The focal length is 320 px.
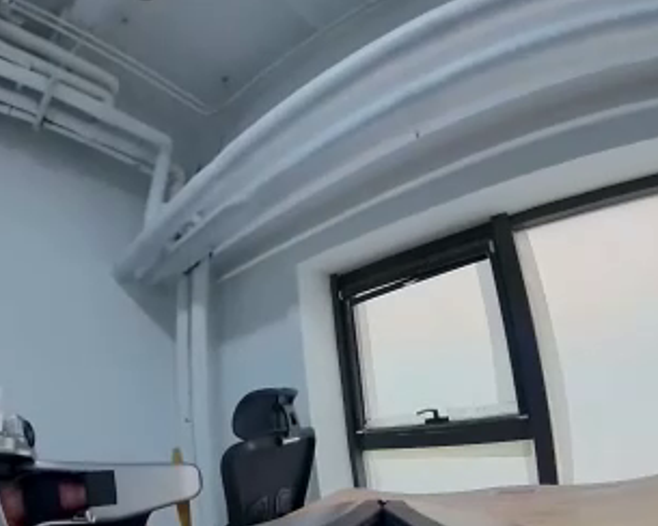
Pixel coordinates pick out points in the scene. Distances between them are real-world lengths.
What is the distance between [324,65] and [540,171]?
1.32m

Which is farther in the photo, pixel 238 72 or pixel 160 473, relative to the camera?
pixel 238 72

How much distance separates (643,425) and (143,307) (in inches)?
102.76

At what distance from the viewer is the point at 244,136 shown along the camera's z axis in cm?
118.7

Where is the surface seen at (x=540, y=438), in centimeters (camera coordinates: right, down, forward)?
(74.2, 60.6, 88.5)

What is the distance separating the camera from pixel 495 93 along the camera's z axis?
94.2 centimetres

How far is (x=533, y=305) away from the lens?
44.14 inches

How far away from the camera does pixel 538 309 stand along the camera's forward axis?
111.3 cm

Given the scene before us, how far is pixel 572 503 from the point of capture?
1.603ft

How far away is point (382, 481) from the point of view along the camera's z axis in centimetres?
129.2

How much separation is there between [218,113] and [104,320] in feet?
5.00

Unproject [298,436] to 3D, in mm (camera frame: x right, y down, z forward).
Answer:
(-123, 594, 1038)

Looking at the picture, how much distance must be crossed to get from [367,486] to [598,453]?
1.04 meters

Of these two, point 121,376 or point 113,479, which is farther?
point 121,376

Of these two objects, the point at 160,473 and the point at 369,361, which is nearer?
the point at 160,473

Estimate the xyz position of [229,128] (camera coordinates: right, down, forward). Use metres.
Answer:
(-0.681, -0.922, 2.243)

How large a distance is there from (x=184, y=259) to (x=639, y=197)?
2.18m

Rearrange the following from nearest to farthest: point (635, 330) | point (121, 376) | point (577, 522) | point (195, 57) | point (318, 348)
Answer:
1. point (577, 522)
2. point (635, 330)
3. point (318, 348)
4. point (121, 376)
5. point (195, 57)

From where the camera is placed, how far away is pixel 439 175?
4.078 ft

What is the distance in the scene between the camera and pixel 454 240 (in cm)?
139.4

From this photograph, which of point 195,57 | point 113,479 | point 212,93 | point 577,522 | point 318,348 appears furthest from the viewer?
point 212,93

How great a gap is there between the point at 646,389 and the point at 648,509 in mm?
655

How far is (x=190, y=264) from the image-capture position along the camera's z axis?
5.948ft
